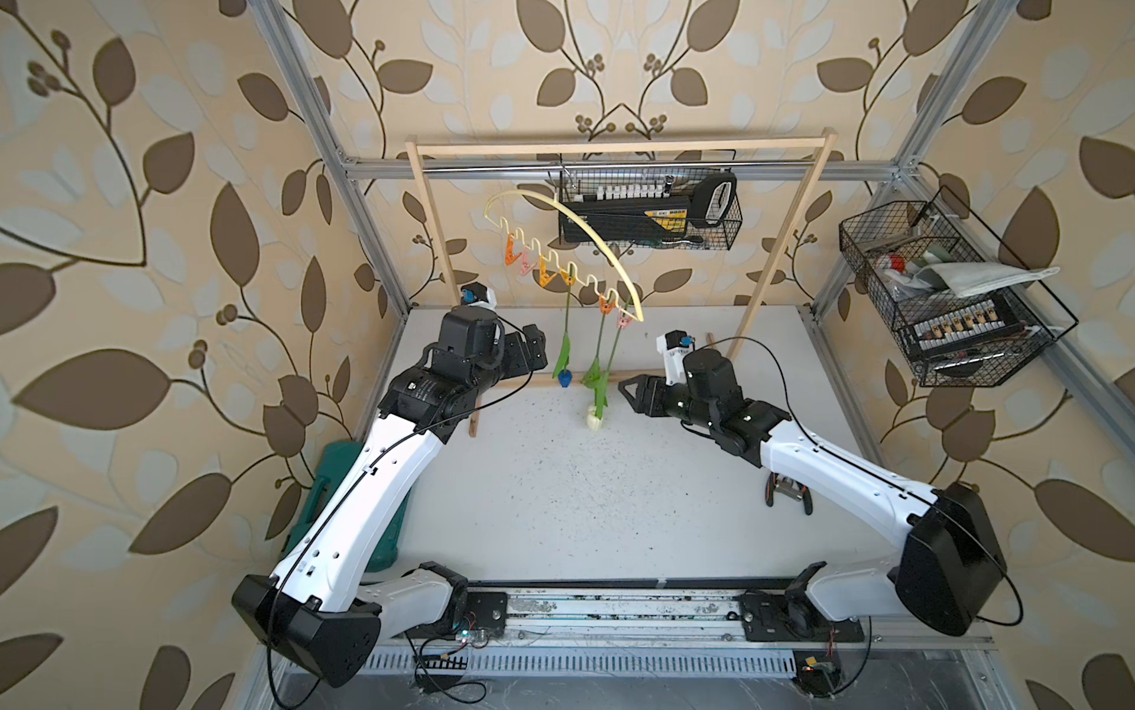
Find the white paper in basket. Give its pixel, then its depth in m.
(961, 280), 0.639 m
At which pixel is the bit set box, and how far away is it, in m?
(989, 319), 0.663 m
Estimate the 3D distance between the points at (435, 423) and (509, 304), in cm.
81.4
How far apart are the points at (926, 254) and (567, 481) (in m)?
0.79
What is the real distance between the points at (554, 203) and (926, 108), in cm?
75.7
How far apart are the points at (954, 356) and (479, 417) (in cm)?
92.0
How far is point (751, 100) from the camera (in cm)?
83.9
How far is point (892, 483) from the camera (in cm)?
46.9
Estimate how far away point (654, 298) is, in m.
1.25
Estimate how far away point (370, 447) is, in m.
0.45
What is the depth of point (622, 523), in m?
0.86
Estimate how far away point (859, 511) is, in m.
0.48
